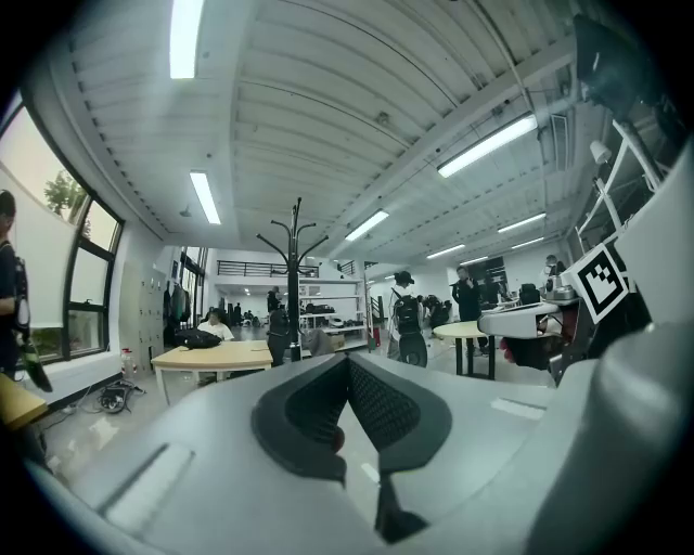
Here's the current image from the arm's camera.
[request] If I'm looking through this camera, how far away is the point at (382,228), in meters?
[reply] 3.681 meters.
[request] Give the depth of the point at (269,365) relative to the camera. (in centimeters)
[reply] 115.6 centimeters.
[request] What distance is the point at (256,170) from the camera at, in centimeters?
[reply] 173.4 centimeters.
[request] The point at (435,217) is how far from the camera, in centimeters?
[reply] 323.9 centimeters.
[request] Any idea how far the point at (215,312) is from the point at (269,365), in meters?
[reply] 1.709 meters.
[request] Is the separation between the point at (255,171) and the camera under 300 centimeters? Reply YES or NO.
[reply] YES.
